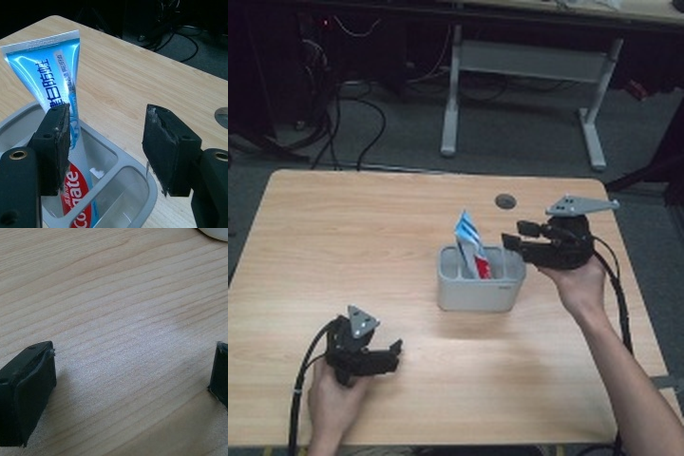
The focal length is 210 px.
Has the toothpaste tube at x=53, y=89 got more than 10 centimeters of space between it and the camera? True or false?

true

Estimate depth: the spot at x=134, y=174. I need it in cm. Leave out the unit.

16.7

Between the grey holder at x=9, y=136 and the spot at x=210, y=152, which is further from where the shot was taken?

grey holder at x=9, y=136

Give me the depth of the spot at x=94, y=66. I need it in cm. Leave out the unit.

43.2

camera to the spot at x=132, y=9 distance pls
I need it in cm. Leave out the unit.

151.7

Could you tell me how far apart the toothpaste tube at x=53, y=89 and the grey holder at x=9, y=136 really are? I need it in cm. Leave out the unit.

8.2

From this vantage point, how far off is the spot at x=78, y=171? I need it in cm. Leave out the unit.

16.6

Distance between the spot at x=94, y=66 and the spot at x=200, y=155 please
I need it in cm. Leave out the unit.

38.0

